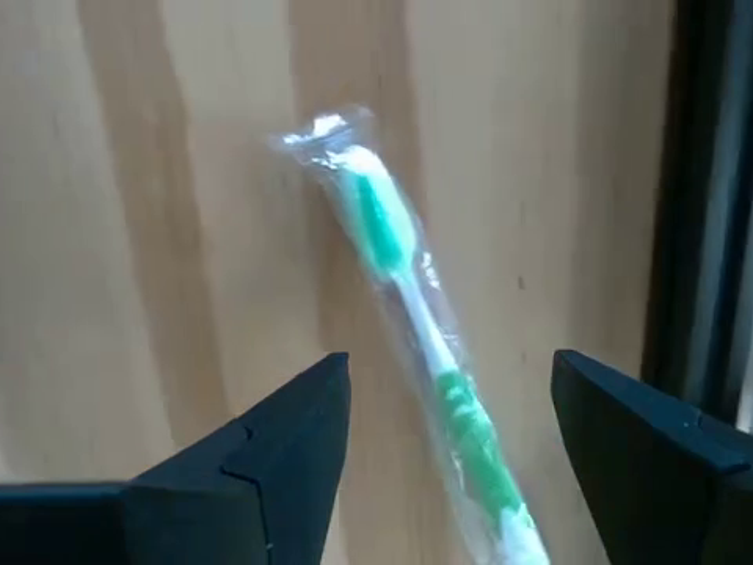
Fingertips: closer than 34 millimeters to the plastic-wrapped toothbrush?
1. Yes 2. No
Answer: 2
